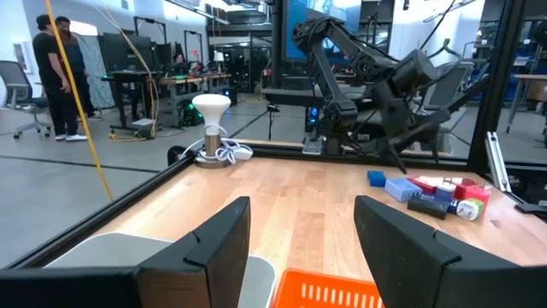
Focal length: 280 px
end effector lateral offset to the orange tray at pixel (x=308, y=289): 2 cm to the right
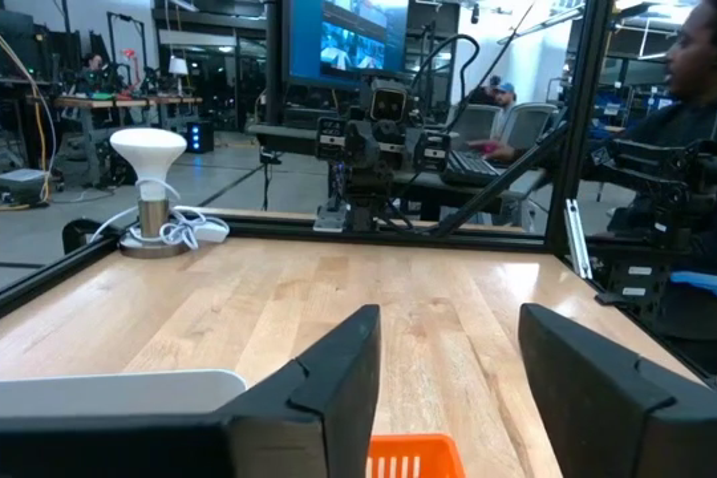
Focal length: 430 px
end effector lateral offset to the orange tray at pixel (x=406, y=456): 1 cm to the left
